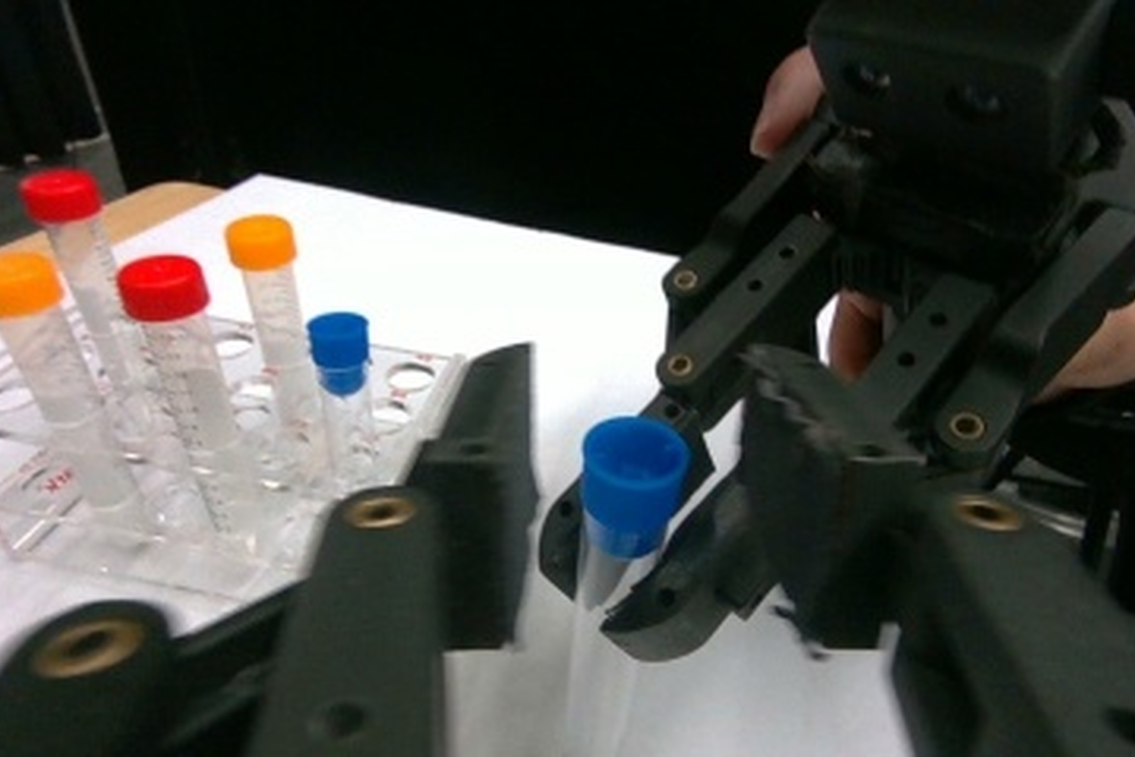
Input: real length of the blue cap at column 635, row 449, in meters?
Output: I'd say 0.02 meters.
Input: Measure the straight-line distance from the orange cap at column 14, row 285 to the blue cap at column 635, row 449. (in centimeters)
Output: Roughly 19 centimeters.
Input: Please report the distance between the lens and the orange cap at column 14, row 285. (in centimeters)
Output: Close to 19 centimeters.
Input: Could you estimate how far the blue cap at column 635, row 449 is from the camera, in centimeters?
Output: About 11 centimeters from the camera.
